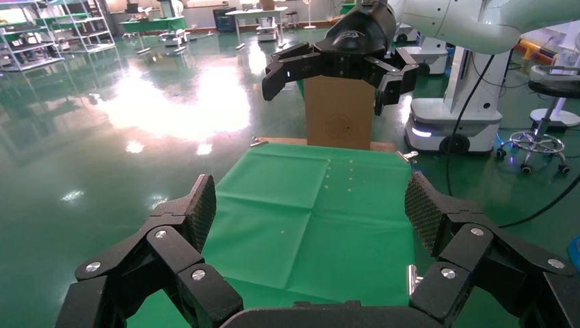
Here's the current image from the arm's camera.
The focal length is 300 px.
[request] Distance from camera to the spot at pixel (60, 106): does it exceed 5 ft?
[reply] Yes.
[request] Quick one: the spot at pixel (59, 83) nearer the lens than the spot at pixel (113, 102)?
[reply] No.
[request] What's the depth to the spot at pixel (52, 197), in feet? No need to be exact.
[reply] Close to 7 ft.
